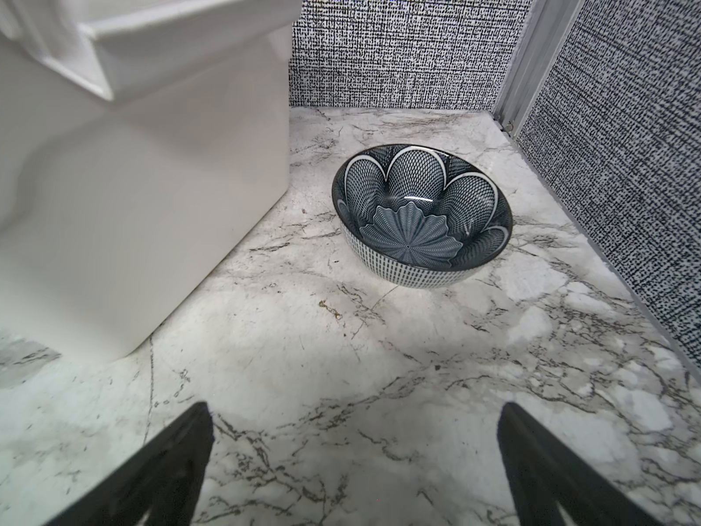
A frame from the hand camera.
Operator: How much distance separates the camera from the patterned bowl at [422, 273], in m?
Robot: Approximately 0.152 metres.
Operator: How much distance separates the camera from the surface at [133, 381], in m?
Robot: Approximately 0.167 metres.
Operator: How much distance separates the camera from the surface at [84, 271], in m?
Robot: Approximately 0.124 metres.
Operator: How much distance separates the camera from the surface at [104, 364], in m?
Robot: Approximately 0.172 metres.
Operator: How much distance separates the camera from the surface at [540, 491], in m?
Robot: Approximately 0.080 metres.
